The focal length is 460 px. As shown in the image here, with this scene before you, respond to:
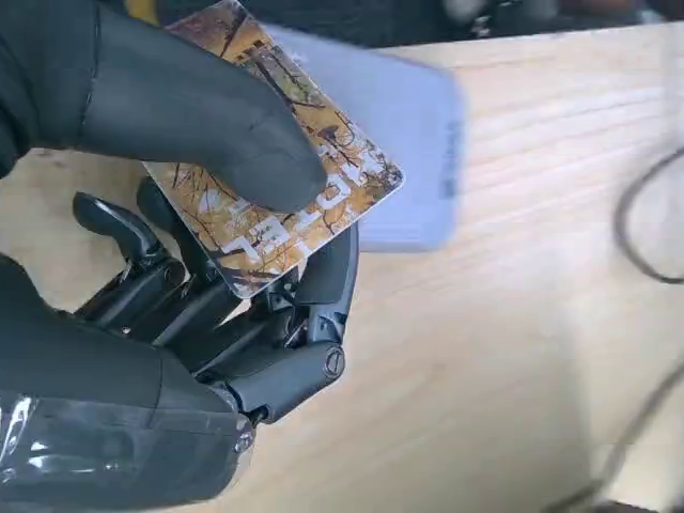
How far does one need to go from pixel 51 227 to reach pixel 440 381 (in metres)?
0.213

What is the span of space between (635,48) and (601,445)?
289 millimetres

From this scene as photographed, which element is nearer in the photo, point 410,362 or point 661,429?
point 410,362

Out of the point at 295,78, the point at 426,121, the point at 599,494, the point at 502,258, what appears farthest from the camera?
the point at 599,494

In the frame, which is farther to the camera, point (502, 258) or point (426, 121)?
point (502, 258)

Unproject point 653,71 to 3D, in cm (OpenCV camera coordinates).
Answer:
(21.3, -12.7, 33.0)

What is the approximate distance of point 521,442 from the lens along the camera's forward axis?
1.045 feet

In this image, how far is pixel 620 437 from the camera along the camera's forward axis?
381mm

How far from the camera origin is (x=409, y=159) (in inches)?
8.24

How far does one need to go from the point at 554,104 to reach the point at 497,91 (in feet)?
0.157

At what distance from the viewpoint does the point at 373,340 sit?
9.53 inches

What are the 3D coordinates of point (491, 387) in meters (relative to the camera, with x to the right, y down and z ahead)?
(0.092, 0.082, 0.294)

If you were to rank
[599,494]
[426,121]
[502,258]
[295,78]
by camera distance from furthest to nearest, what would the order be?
1. [599,494]
2. [502,258]
3. [426,121]
4. [295,78]

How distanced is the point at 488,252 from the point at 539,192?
2.05 inches

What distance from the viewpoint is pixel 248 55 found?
0.416 feet

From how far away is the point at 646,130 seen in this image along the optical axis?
33.4 cm

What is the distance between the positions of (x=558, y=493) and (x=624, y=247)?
0.616 ft

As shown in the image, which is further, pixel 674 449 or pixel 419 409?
pixel 674 449

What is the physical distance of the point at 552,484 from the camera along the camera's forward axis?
345mm

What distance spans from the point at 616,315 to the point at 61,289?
1.174 ft

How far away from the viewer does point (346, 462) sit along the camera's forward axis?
0.807ft

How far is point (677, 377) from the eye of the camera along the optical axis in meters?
0.411

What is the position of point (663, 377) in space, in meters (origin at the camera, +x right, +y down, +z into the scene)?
(0.267, 0.101, 0.400)
